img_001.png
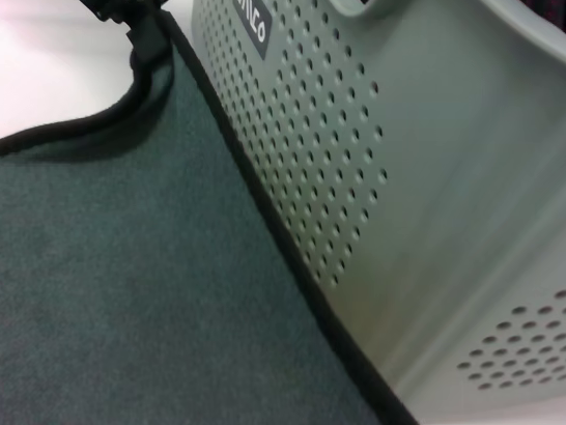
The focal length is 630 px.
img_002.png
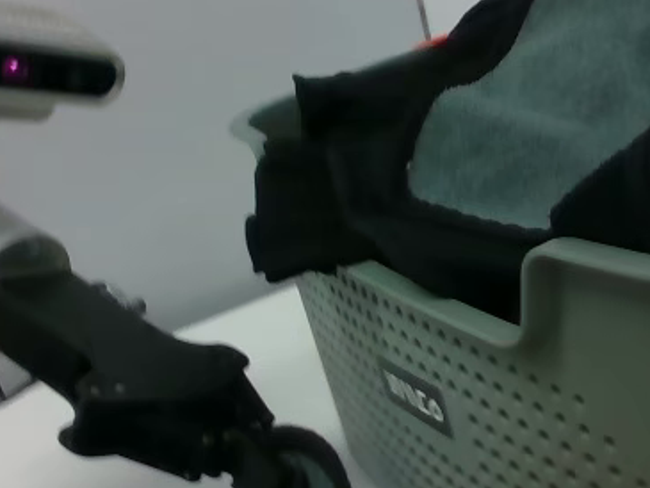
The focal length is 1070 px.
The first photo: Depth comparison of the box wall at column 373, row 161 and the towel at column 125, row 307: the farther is the towel.
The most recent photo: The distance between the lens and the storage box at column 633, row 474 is 30 cm.
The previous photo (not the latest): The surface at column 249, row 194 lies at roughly 34 cm from the camera.
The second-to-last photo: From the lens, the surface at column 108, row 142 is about 37 cm away.
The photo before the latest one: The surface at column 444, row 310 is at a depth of 22 cm.
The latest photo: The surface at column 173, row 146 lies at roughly 81 cm from the camera.
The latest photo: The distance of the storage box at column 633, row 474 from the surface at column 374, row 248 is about 14 cm.
